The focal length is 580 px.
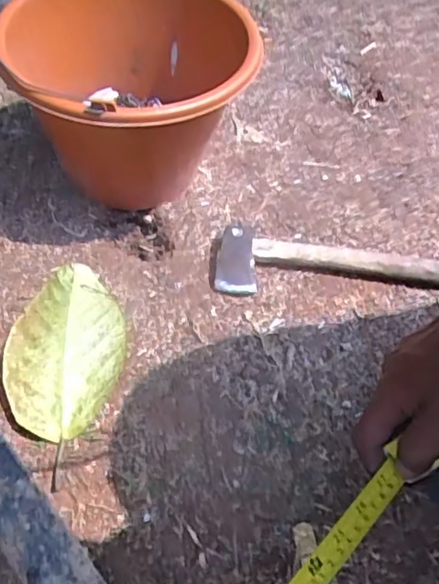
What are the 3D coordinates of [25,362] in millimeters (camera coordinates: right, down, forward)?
(-167, 60, 496)

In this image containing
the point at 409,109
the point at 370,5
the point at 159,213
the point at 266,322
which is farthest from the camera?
the point at 370,5

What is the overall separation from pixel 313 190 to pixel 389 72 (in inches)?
11.30

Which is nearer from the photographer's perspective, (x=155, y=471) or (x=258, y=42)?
(x=155, y=471)

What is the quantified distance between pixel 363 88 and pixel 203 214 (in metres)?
0.344

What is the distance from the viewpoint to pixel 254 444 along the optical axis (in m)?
0.481

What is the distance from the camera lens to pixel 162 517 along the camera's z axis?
44.1 cm

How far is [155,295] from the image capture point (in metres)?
0.562

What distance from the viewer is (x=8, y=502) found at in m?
0.378

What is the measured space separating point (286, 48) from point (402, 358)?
24.15 inches

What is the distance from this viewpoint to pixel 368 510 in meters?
0.399

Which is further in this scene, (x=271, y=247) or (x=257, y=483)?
(x=271, y=247)

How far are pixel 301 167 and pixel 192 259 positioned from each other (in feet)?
0.643

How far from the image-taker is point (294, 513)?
453 millimetres

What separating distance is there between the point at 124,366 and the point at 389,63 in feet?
2.004

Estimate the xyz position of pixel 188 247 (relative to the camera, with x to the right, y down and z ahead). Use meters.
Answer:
(-0.033, -0.047, 0.605)

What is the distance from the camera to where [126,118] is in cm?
46.5

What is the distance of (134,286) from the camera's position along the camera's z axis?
568 mm

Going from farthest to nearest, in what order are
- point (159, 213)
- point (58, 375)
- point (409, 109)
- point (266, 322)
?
point (409, 109) > point (159, 213) > point (266, 322) > point (58, 375)

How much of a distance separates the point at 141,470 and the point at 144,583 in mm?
77

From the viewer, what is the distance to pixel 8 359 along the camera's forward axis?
0.496 metres

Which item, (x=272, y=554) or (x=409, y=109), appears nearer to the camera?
(x=272, y=554)

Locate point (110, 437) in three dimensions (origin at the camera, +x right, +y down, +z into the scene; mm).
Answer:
(-89, 118, 478)
